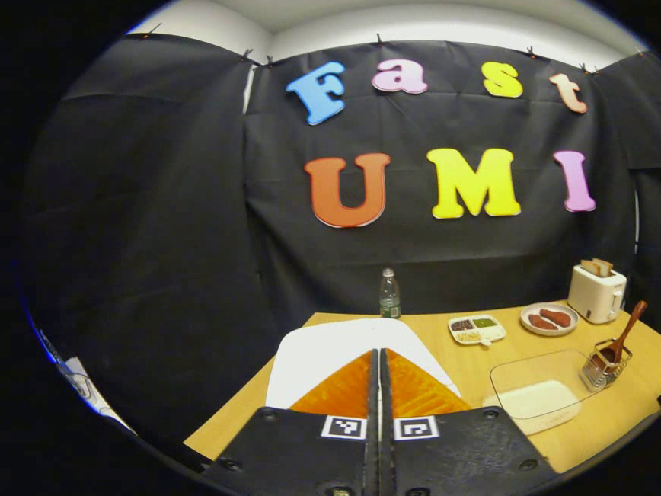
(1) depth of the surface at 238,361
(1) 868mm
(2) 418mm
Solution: (1)
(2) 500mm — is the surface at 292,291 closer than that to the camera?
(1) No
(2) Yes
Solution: (1)
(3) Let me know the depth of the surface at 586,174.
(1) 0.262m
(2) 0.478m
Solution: (2)
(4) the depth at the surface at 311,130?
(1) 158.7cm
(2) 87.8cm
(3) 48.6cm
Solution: (2)
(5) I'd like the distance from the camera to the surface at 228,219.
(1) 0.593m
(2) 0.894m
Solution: (2)
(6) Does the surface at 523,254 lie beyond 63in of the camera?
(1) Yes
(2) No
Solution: (2)
